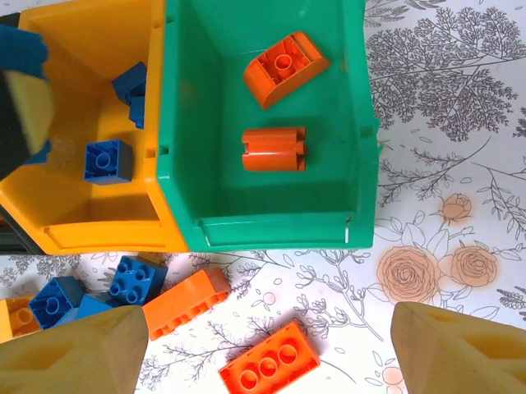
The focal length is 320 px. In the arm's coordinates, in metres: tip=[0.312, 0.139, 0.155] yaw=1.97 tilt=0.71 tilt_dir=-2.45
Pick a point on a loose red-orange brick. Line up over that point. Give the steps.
Loose red-orange brick: at (269, 367)
Going straight down, the gripper lands at: (316, 292)
Offset right in the picture ≈ -0.032 m
Offset up in the picture ≈ -0.048 m
Picture right, in the arm's axes = (cos(yaw), sin(yaw)) = (cos(1.97), sin(1.97)) = (-0.389, 0.921)
Picture up, in the arm's axes = (-sin(yaw), cos(yaw)) = (-0.921, -0.389)
Move = offset right * picture right + offset up * picture up = -0.032 * (-0.389, 0.921) + (-0.048) * (-0.921, -0.389) = (0.057, -0.011) m
Target = tip + move = (0.312, 0.139) + (0.057, -0.011) = (0.369, 0.128) m
Distance to move = sqrt(0.057^2 + (-0.011)^2) = 0.058 m
Lined up before moving (within 0.02 m)? 0.058 >= 0.02, so no
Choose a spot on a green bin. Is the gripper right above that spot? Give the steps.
Green bin: at (271, 229)
Going straight down, the gripper lands at: (316, 292)
Offset right in the picture ≈ -0.021 m
Offset up in the picture ≈ 0.040 m
Picture right, in the arm's axes = (cos(yaw), sin(yaw)) = (cos(1.97), sin(1.97)) = (-0.389, 0.921)
Picture up, in the arm's axes = (-sin(yaw), cos(yaw)) = (-0.921, -0.389)
Move = offset right * picture right + offset up * picture up = -0.021 * (-0.389, 0.921) + 0.040 * (-0.921, -0.389) = (-0.029, -0.035) m
Target = tip + move = (0.312, 0.139) + (-0.029, -0.035) = (0.283, 0.104) m
Distance to move = sqrt((-0.029)^2 + (-0.035)^2) = 0.045 m
Lined up (within 0.02 m)? 0.045 >= 0.02, so no
